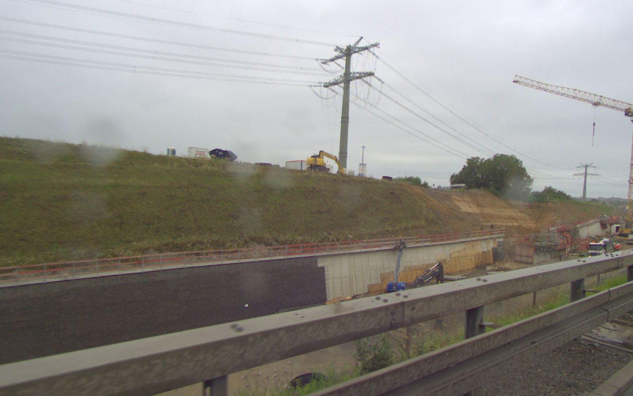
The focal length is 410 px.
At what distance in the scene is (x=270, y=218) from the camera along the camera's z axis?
51911 mm

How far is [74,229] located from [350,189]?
40.2 meters

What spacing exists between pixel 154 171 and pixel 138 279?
19004 mm

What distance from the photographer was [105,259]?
37.8 meters

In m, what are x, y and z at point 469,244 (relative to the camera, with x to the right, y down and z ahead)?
(25.56, 7.44, 67.60)

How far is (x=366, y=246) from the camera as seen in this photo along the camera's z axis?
52169 millimetres

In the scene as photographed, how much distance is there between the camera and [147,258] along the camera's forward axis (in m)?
39.9

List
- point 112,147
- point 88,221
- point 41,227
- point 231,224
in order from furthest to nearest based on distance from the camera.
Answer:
point 112,147, point 231,224, point 88,221, point 41,227

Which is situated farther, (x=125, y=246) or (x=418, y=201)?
(x=418, y=201)

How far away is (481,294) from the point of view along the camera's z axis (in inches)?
1904

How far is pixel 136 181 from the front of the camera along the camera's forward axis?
160 ft

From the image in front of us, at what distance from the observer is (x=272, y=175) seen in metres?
61.7

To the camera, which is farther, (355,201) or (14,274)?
(355,201)

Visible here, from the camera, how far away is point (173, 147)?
71.1 metres

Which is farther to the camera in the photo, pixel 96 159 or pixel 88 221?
pixel 96 159

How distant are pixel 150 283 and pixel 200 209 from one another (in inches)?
520

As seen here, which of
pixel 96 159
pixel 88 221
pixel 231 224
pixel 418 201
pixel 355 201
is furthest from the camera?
pixel 418 201

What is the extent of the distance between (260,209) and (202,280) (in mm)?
15117

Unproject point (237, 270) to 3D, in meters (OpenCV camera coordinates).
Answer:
(-7.83, 6.97, 41.71)

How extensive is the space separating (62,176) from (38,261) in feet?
43.2

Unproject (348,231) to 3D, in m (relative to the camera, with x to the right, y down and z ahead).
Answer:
(4.45, 4.43, 56.75)

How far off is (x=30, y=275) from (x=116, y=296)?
6.61 metres

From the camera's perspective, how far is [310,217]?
55874mm
